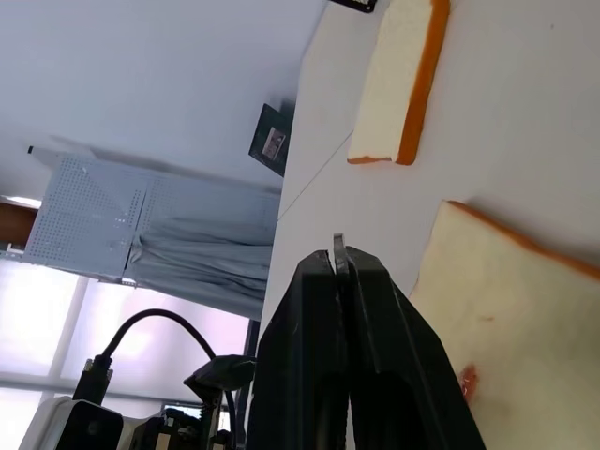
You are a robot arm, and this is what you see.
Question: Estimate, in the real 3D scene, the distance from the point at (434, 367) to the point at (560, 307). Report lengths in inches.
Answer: 2.8

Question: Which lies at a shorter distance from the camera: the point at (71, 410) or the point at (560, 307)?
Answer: point at (560, 307)

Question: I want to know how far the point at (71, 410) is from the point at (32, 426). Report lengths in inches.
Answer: 0.8

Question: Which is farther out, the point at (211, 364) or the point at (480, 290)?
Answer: point at (211, 364)

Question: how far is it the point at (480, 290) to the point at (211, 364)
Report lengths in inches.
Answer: 6.5

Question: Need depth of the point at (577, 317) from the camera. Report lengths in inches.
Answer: 4.0

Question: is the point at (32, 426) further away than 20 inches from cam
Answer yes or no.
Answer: no

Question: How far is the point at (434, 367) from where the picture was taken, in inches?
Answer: 2.4

